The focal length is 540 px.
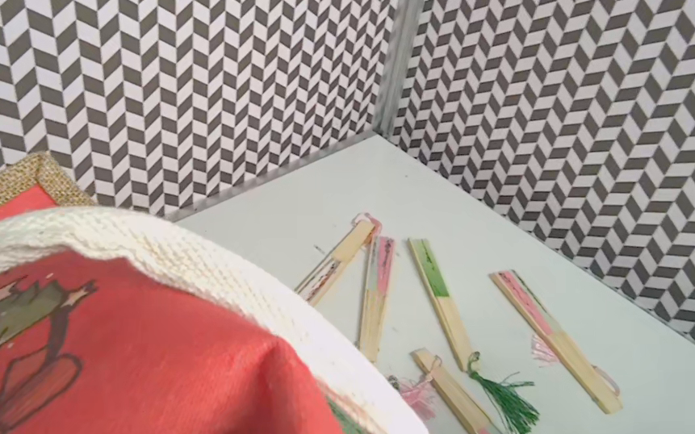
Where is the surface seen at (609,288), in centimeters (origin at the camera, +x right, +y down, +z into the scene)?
(35.7, 8.8, 84.3)

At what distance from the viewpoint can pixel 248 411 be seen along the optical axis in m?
0.100

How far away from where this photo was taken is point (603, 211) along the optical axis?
88.1 cm

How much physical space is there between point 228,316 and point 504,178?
0.910m

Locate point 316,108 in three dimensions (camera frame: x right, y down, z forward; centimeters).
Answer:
(-5.7, -17.8, 93.6)

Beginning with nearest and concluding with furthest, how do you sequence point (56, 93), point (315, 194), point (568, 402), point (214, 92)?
point (56, 93) → point (568, 402) → point (214, 92) → point (315, 194)

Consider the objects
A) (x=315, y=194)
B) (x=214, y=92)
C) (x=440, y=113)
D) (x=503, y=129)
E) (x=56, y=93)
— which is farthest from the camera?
(x=440, y=113)

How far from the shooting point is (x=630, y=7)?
74.5 centimetres

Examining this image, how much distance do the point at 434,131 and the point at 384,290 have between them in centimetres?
38.5

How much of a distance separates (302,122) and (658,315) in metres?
0.591

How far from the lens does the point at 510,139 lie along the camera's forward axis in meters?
0.936

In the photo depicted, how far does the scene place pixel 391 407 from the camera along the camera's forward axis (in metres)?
0.101

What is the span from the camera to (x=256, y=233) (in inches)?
30.68

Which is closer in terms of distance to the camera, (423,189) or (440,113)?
(423,189)

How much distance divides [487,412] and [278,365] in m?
0.602

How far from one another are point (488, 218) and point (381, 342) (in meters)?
0.324

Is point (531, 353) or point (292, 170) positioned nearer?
point (531, 353)

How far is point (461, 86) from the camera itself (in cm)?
96.1

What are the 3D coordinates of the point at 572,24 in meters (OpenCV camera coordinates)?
(0.309, -0.258, 0.801)

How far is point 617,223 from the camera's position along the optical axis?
86.9cm

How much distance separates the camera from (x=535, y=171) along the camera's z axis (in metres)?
0.931

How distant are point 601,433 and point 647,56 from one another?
44.1 centimetres

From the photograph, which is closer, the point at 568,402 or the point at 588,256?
the point at 568,402
